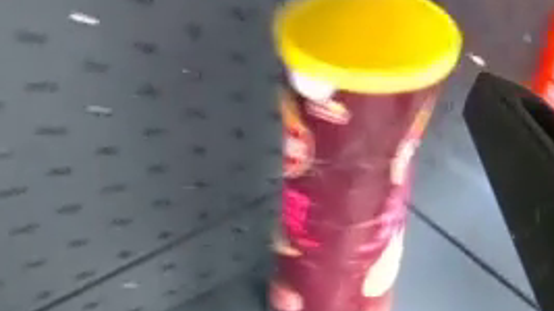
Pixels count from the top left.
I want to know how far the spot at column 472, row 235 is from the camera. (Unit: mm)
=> 487
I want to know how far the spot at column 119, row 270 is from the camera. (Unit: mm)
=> 374
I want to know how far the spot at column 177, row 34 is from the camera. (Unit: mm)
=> 312
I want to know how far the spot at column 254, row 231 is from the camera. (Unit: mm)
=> 434
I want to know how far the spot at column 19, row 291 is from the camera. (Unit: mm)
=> 333
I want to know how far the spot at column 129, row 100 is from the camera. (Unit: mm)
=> 314
